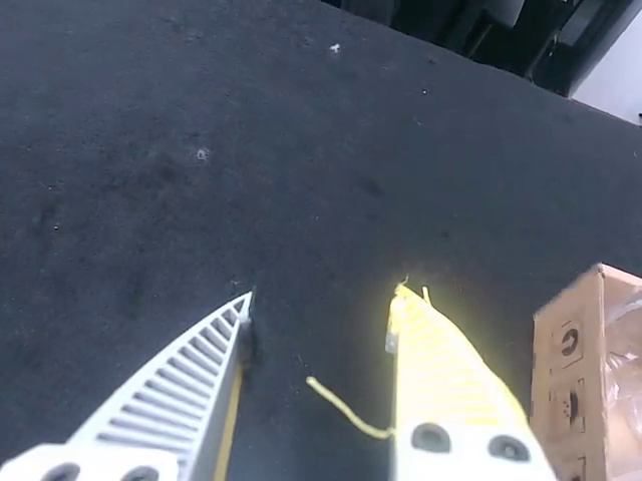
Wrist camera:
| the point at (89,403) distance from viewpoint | 18.4cm |
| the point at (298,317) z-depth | 22.2cm |
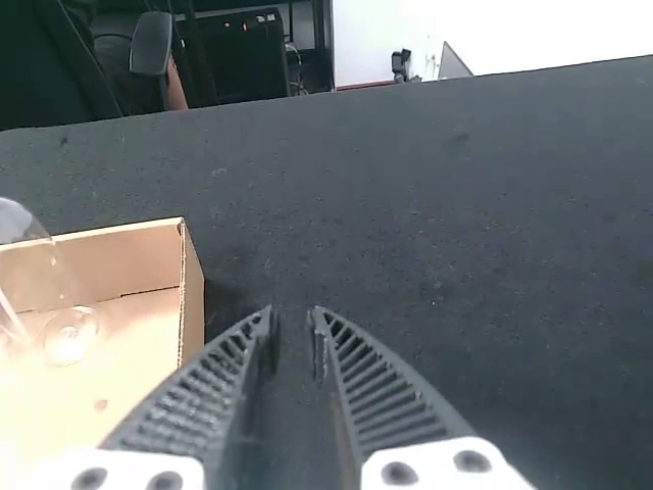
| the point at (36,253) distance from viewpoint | 22.4cm |
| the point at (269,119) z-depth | 38.2cm |
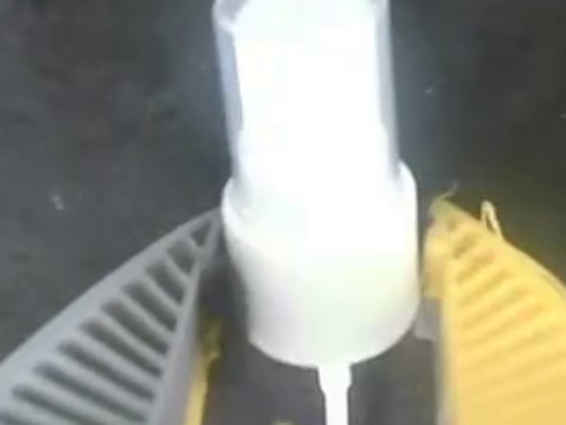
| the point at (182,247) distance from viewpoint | 11.9cm |
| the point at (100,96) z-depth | 11.2cm |
